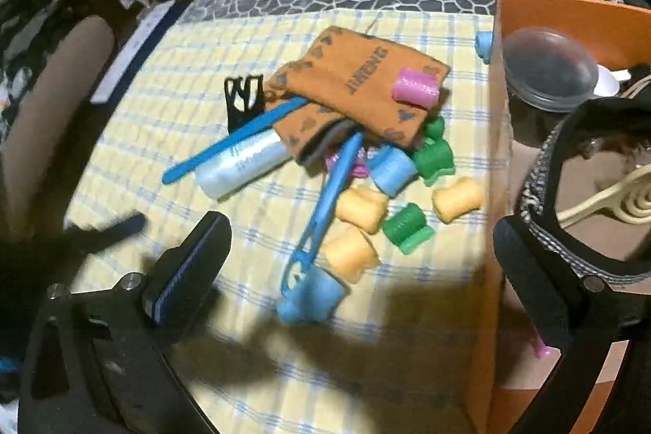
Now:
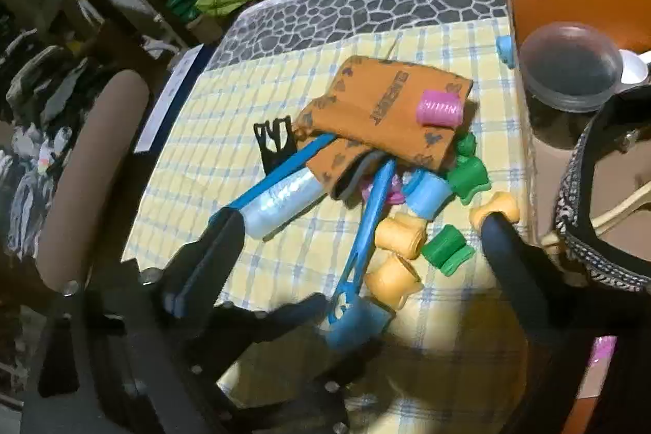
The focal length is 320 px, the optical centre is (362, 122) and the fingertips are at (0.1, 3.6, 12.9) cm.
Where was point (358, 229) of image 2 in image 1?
[318, 198]
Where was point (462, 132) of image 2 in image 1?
[433, 116]
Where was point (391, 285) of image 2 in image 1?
[347, 257]
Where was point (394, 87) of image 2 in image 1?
[372, 61]
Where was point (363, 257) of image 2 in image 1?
[321, 226]
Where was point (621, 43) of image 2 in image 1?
[597, 57]
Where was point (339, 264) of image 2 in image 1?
[295, 232]
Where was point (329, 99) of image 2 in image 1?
[305, 64]
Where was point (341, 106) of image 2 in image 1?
[317, 72]
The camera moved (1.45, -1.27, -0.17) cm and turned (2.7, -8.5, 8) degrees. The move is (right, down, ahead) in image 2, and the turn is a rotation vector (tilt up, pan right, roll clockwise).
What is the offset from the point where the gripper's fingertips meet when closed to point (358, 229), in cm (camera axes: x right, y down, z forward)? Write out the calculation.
In image 1: (318, 198)
Lens distortion: small
With the camera's turn undone = (318, 198) rotated by (-2.7, 8.5, -8) degrees = (377, 216)
Parallax in x = 377 - 358 = 19 px
Pixels from centre = 377 - 362 = 15 px
Depth = (focal length · move right - pixels from centre · move ahead) / parallax = (320 · 1.45 - 15 · (-0.17)) / 19 = (464 - (-2.55)) / 19 = 466.55 / 19 = 24.6 cm
Right of the camera ≈ -0.3 cm
Down from the camera ≈ 8.6 cm
Offset = (right, down, depth) - fingertips = (-0.3, 8.6, 24.6) - (0.1, 3.6, 12.9) = (-0.4, 5.0, 11.7) cm
Would closing now pinch that exact spot? no
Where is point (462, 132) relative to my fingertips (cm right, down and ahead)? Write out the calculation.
In image 1: (433, 116)
Lens distortion: too large to triangulate
Depth ≈ 24.9 cm
Right of the camera ≈ 8.1 cm
Down from the camera ≈ 0.9 cm
Offset = (right, down, depth) - fingertips = (8.1, 0.9, 24.9) - (0.1, 3.6, 12.9) = (8.0, -2.7, 12.0) cm
Would closing now pinch that exact spot? no
